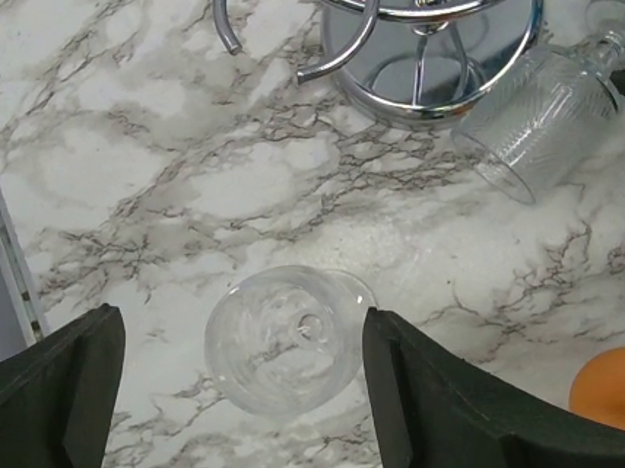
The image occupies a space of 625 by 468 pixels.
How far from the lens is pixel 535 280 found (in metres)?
0.39

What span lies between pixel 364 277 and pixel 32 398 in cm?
32.7

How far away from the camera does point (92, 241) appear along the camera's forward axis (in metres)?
0.44

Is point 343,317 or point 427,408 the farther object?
point 343,317

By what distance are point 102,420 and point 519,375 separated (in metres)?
0.32

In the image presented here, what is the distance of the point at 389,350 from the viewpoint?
12.3 cm

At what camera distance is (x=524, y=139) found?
332 mm

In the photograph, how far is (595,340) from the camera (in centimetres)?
37.7

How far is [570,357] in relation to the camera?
37.9cm

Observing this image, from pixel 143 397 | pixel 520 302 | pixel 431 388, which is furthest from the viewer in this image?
pixel 143 397

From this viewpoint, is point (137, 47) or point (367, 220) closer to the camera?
point (367, 220)

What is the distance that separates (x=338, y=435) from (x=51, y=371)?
330 mm

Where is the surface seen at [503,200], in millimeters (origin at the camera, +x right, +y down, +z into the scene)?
(127, -22, 394)

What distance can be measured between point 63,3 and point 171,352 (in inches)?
11.94

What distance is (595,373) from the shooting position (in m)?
0.37

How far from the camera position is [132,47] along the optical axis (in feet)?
1.48

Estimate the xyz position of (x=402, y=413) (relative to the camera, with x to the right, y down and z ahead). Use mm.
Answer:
(17, 35, 111)

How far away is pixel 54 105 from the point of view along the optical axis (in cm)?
46.0

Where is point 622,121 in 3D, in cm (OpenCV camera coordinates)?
(20.0, -7.2, 38.5)

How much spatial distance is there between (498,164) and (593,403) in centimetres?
16.3

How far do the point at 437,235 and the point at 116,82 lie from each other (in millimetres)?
277

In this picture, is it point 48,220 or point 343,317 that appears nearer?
point 343,317

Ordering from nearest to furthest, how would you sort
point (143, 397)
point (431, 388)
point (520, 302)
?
point (431, 388) < point (520, 302) < point (143, 397)
